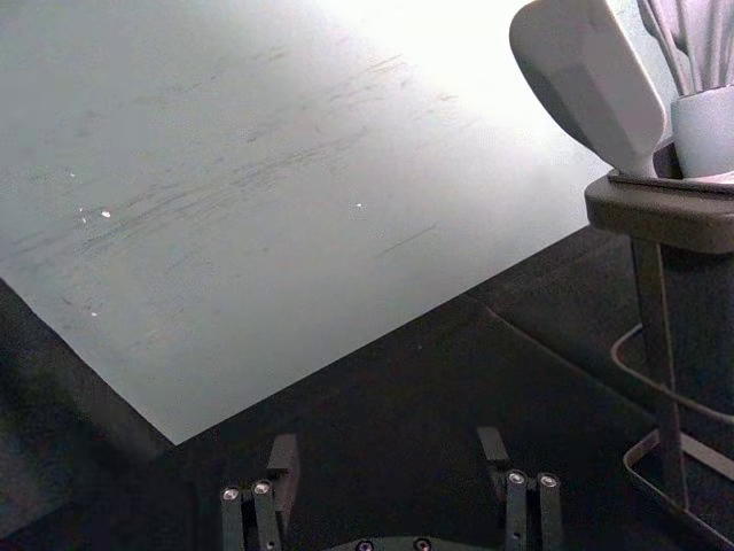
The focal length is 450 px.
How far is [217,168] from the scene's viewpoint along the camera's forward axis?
24.24 inches

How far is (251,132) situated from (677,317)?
565mm

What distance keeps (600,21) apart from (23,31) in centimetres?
62.4

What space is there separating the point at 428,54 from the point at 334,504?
24.02 inches

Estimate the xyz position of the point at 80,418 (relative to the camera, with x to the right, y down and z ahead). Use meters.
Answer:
(-0.351, 0.182, 0.546)

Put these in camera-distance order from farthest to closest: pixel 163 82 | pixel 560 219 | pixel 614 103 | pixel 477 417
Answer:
pixel 560 219 → pixel 163 82 → pixel 477 417 → pixel 614 103

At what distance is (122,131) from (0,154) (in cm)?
13.6

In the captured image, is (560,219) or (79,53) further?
(560,219)

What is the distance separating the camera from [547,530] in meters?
0.126

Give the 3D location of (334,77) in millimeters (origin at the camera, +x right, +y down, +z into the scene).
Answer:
(-48, -267, 631)

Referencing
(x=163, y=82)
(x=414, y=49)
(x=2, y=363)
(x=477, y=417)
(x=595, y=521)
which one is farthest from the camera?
(x=414, y=49)

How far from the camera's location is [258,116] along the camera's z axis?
2.013 ft

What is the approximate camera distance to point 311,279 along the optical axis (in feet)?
2.322

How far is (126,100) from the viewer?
0.558 meters

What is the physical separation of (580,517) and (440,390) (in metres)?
0.131

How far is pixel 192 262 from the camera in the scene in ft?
2.103

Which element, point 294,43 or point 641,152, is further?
point 294,43

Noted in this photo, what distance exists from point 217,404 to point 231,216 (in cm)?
30.3

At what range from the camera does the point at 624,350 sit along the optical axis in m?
0.308

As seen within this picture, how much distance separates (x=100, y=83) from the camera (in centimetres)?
54.4

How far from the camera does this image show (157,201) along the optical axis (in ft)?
1.981

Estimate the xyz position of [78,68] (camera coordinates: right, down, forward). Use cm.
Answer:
(-34.6, -23.8, 53.2)

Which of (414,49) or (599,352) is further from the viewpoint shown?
(414,49)
